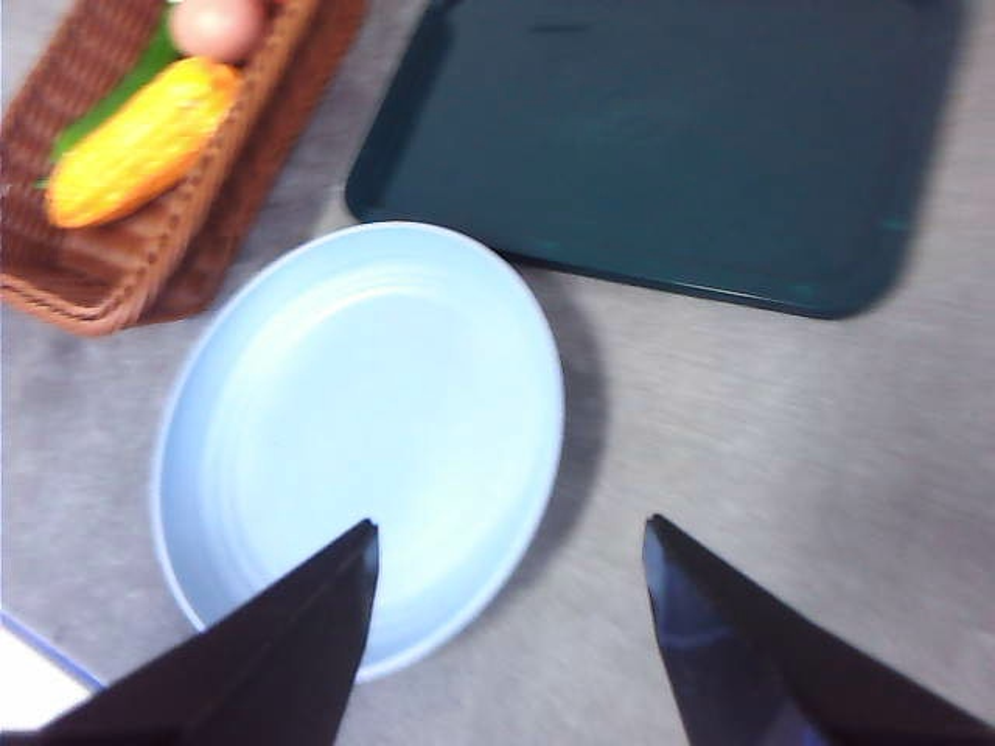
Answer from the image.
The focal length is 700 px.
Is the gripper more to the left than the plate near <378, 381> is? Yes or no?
no
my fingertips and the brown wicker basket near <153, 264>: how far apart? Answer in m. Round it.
0.27
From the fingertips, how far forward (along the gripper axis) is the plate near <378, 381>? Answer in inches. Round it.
8
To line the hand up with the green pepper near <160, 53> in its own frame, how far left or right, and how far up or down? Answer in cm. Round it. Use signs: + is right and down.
[-22, -10]
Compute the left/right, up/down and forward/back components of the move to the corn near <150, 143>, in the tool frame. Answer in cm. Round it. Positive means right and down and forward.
[-20, -5, 30]
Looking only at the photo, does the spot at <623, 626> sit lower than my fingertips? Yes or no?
yes
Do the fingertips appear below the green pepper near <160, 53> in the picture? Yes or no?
yes
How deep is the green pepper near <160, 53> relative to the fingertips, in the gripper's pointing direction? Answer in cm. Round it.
37
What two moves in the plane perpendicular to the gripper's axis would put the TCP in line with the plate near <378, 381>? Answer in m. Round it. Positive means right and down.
[-0.06, 0.05]
